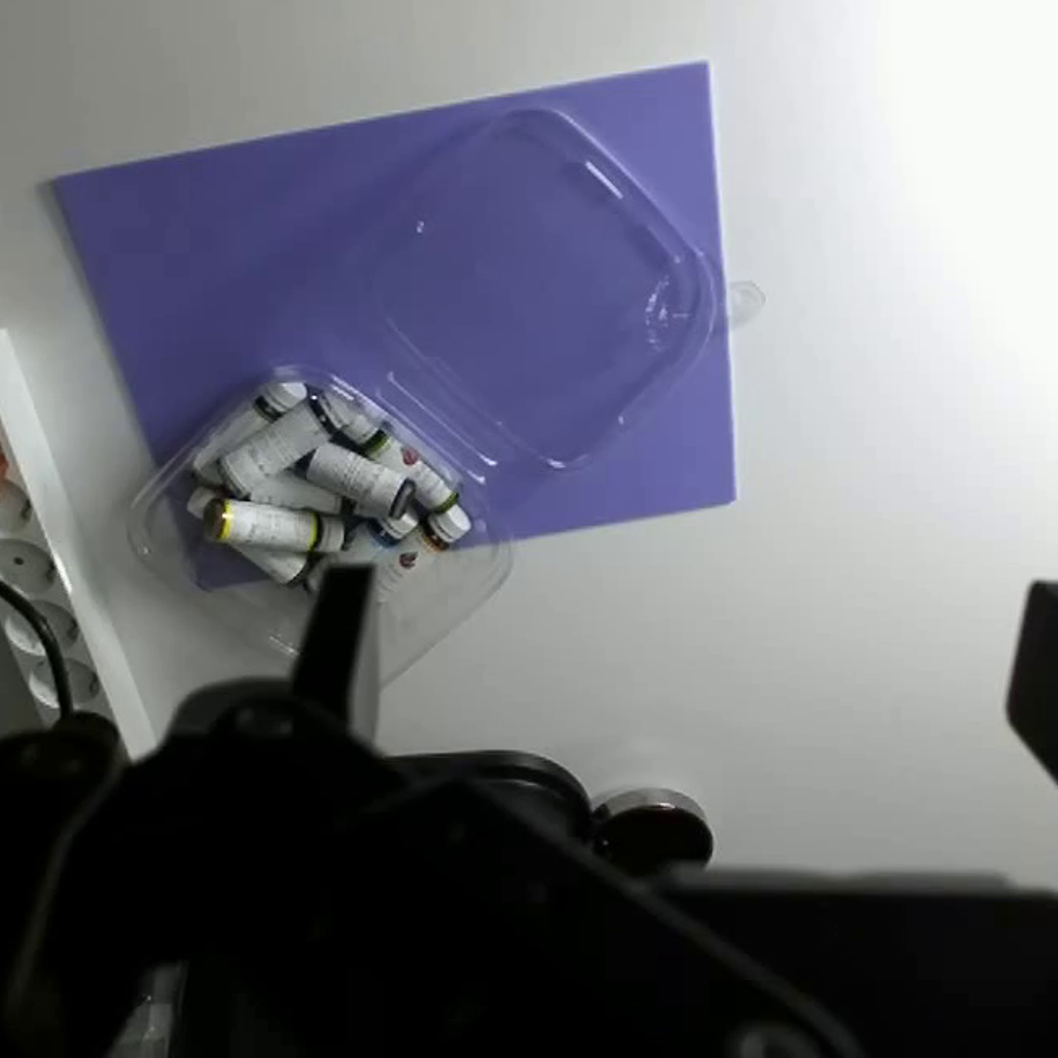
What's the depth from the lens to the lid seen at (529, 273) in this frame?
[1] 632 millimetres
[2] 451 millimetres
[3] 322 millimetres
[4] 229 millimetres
1
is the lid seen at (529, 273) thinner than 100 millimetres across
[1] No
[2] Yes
1
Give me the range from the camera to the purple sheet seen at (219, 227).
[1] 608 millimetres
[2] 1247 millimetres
1
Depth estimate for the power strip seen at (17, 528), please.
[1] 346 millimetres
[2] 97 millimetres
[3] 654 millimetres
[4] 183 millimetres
3
